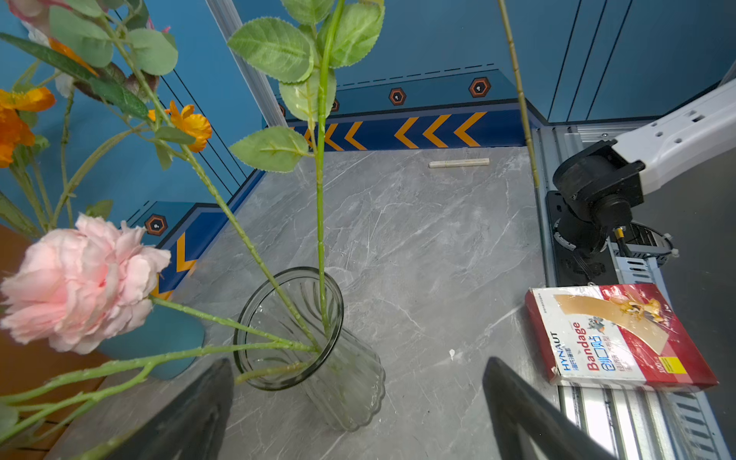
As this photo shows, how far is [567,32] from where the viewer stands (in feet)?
1.594

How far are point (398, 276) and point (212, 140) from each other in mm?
583

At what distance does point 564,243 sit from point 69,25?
57.7cm

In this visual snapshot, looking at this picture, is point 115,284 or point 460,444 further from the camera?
point 460,444

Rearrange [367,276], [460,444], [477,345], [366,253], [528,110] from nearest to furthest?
[460,444], [477,345], [367,276], [366,253], [528,110]

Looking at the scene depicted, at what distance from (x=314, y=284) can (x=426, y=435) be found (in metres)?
0.237

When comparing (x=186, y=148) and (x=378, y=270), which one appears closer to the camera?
(x=186, y=148)

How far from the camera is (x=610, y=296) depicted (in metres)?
0.319

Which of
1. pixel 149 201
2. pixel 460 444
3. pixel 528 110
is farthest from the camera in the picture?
pixel 528 110

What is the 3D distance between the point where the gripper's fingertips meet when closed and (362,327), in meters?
0.344

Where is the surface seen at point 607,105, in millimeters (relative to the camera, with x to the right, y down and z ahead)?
(527, -237, 545)

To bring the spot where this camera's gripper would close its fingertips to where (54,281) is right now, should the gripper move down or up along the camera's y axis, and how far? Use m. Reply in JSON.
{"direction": "up", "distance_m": 0.023}

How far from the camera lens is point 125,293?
6.18 inches

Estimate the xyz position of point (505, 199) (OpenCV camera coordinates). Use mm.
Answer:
(291, -48, 512)

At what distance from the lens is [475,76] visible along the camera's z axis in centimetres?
58.7

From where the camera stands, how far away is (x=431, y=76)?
617mm

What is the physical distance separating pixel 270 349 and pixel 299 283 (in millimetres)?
60

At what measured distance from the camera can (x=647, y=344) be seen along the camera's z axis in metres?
0.281

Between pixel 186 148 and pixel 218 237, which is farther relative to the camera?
pixel 218 237

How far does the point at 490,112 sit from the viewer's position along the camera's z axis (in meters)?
0.629

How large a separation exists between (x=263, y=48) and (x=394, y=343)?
0.376m

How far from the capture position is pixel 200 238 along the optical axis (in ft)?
2.184

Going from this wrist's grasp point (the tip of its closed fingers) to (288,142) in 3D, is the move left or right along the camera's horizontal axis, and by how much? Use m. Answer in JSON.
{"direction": "left", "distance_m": 0.050}

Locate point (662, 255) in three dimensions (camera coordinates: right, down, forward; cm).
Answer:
(44.2, 4.2, 37.4)

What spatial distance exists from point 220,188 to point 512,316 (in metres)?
0.727

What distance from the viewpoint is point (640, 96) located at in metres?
0.517

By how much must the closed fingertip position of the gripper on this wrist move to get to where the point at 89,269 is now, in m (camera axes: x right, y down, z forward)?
(-0.146, -0.028, 0.046)
